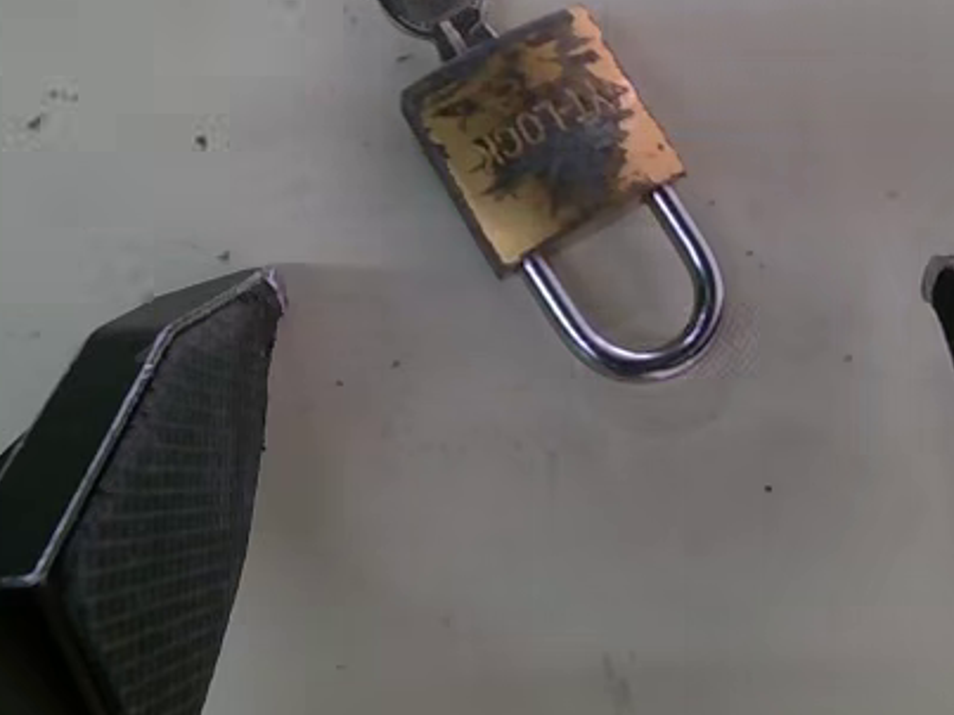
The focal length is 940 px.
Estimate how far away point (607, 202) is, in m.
0.101
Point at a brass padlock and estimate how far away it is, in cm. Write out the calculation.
Pixel: (536, 129)
Edge pixels: (458, 203), (638, 98)
Span in the image = √((638 - 458)² + (203 - 98)²) = 208 px
Physical span ≈ 2.3 cm
Distance from the camera = focal length · physical span / span in the image = 940 · 2.3 / 208 = 10.4 cm
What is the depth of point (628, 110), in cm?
10.3
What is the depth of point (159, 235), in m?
0.103
